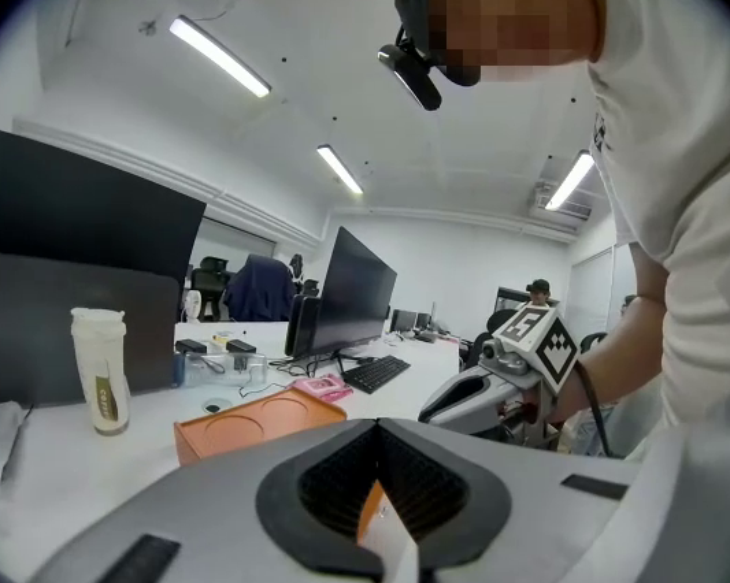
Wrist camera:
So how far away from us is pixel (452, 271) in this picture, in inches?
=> Pixel (452, 271) sits about 140.7 in away.
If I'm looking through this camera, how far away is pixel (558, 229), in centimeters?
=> Roughly 274.0 cm.
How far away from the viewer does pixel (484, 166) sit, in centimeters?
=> Pixel (484, 166) sits about 277.7 cm away.
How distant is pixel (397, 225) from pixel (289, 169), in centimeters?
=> About 239.1 cm apart.
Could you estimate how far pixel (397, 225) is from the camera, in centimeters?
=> 410.6 cm, roughly.
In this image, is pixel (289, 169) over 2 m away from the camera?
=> yes
